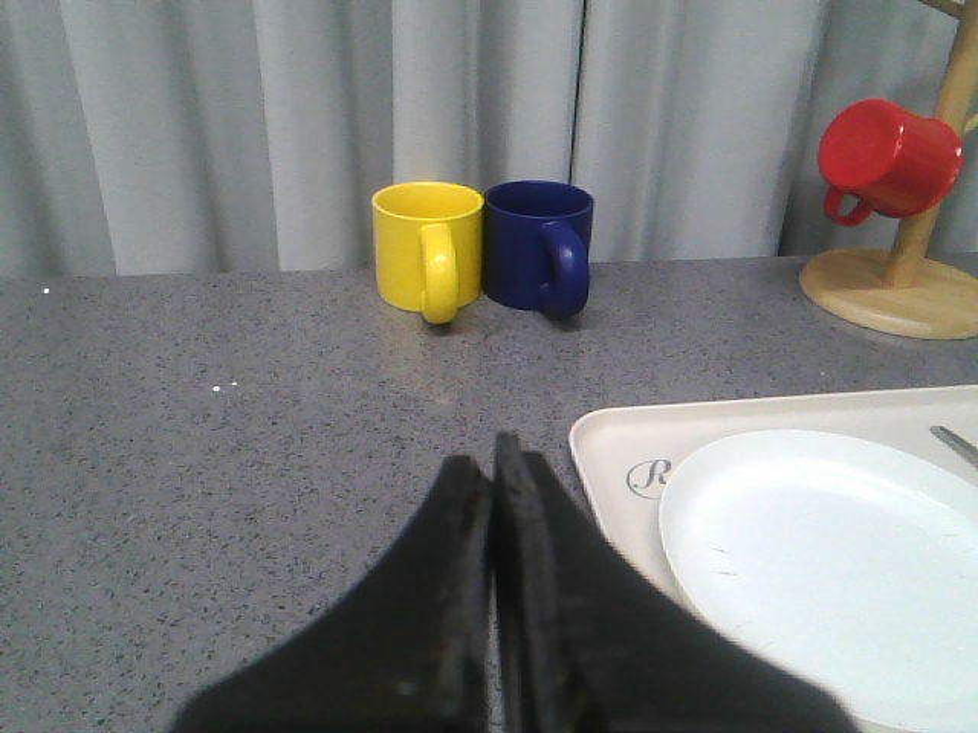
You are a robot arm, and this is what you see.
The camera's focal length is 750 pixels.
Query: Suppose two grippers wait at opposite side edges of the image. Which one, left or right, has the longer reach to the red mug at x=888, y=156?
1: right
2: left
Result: 2
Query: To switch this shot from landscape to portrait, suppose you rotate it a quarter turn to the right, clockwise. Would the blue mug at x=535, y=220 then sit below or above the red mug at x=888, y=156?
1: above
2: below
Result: 1
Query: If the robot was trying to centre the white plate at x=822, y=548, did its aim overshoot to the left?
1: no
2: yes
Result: 2
